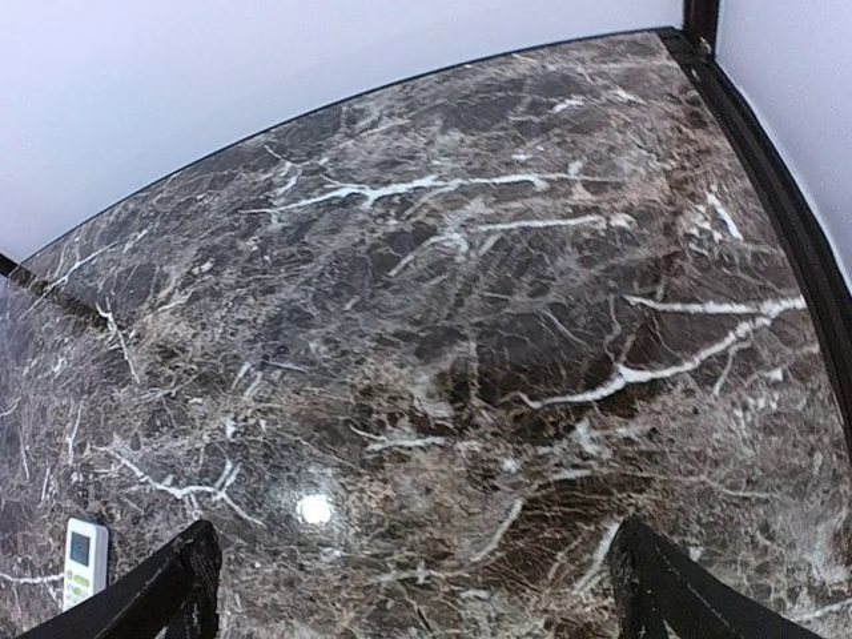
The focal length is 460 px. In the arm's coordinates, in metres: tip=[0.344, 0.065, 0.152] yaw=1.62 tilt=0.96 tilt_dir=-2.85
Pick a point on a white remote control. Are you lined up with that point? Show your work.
White remote control: at (87, 542)
Where the gripper would land if lowered straight down: (506, 541)
Offset right in the image: about -0.347 m
Offset up in the image: about -0.033 m
Image right, in the arm's axes = (cos(yaw), sin(yaw)) = (cos(1.62), sin(1.62)) = (-0.049, 0.999)
Image up, in the arm's axes = (-sin(yaw), cos(yaw)) = (-0.999, -0.049)
Move = offset right * image right + offset up * image up = -0.347 * (-0.049, 0.999) + (-0.033) * (-0.999, -0.049) = (0.050, -0.345) m
Goal = tip + move = (0.344, 0.065) + (0.050, -0.345) = (0.394, -0.280) m
Length of the move = sqrt(0.050^2 + (-0.345)^2) = 0.349 m
Lined up (within 0.02 m)? 0.349 >= 0.02, so no
